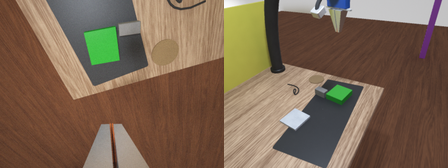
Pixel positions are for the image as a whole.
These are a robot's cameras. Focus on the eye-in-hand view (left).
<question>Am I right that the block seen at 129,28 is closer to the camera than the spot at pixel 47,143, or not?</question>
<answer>yes</answer>
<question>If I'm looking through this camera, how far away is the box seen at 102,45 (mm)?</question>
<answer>Estimated at 362 millimeters.</answer>
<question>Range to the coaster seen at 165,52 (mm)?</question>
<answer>That's 415 millimeters.</answer>
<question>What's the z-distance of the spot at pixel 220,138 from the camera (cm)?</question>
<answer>The depth is 189.0 centimeters.</answer>
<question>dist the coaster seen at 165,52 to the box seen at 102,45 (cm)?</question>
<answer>Roughly 21.0 centimeters.</answer>
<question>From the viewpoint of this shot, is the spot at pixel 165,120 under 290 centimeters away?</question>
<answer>yes</answer>
